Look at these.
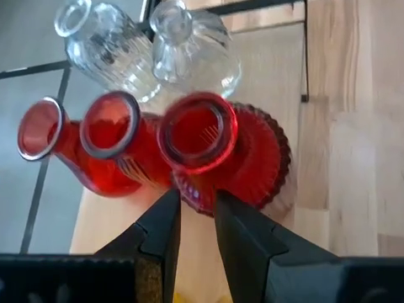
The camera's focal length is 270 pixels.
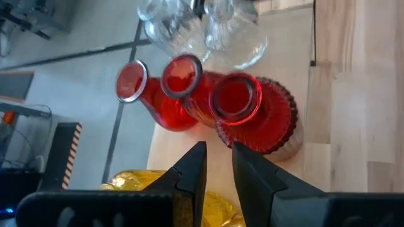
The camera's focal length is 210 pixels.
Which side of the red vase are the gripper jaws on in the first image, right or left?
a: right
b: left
a
